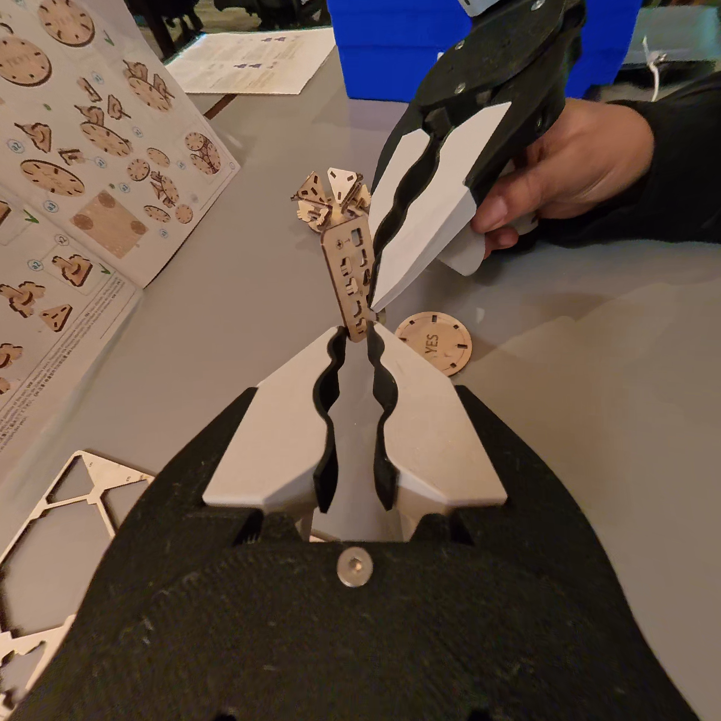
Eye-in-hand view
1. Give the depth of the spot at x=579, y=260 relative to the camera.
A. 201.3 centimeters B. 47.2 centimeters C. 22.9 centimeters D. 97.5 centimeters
C
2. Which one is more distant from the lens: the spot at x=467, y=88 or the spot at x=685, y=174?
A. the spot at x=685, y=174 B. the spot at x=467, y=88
A
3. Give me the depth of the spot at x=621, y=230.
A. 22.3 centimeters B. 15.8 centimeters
A
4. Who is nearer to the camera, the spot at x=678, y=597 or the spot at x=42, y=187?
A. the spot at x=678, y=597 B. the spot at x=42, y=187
A
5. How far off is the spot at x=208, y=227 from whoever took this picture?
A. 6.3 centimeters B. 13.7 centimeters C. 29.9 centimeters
C
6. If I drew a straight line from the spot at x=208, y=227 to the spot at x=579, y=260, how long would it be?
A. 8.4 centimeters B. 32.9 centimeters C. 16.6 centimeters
B
